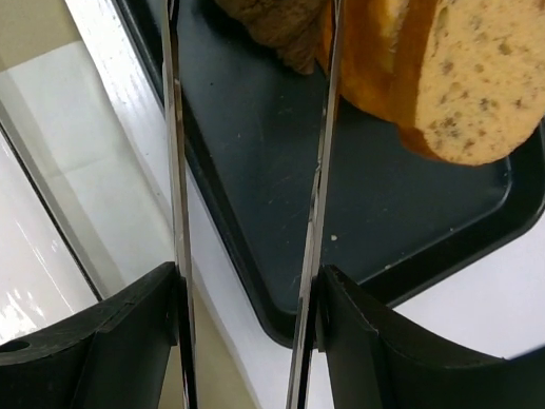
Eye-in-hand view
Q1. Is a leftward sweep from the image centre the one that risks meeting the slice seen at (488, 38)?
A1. No

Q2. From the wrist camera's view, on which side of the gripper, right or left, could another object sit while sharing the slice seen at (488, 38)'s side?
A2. Right

